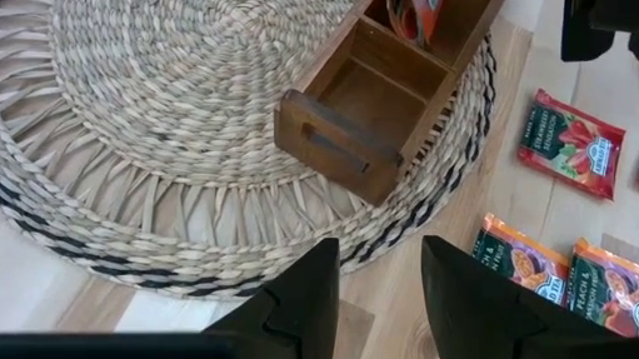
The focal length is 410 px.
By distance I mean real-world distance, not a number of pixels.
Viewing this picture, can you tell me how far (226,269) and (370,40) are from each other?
0.538 ft

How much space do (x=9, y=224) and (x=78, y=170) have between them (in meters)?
0.04

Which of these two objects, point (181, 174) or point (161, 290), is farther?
point (181, 174)

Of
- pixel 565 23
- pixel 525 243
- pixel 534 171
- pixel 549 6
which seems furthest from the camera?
pixel 549 6

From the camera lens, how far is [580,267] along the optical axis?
0.25m

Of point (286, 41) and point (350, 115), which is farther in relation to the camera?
point (286, 41)

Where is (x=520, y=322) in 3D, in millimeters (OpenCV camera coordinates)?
(31, 22, 60)

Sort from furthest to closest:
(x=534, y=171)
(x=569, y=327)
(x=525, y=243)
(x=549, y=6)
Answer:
(x=549, y=6) > (x=534, y=171) > (x=525, y=243) > (x=569, y=327)

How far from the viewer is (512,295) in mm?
69

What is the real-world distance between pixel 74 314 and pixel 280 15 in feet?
0.75

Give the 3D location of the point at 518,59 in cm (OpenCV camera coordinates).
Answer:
(15.9, -9.6, 31.4)

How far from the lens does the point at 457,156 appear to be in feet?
0.90

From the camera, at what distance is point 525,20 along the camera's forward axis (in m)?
0.33

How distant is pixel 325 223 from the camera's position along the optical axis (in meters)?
0.25

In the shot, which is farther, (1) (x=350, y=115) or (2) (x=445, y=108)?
(2) (x=445, y=108)

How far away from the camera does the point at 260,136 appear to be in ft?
0.87

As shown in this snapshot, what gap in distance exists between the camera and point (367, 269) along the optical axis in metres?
0.25

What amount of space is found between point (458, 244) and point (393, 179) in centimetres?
8.0

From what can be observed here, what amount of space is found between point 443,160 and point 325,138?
0.325 ft

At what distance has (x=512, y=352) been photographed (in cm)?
5.8

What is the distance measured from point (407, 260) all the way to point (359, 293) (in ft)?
0.12

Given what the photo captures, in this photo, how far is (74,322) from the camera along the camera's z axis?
0.729 ft

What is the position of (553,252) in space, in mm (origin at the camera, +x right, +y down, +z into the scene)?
(156, 48, 258)
